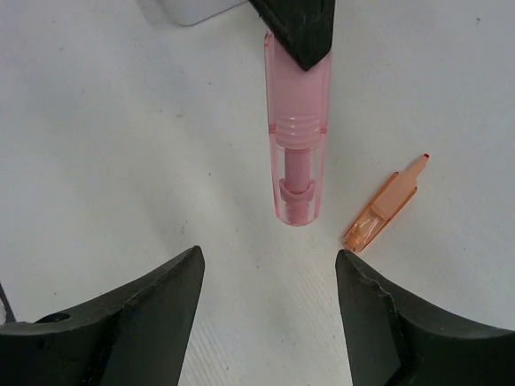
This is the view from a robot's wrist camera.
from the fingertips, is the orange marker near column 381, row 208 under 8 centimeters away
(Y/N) N
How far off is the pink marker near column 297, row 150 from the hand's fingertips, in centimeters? 4.6
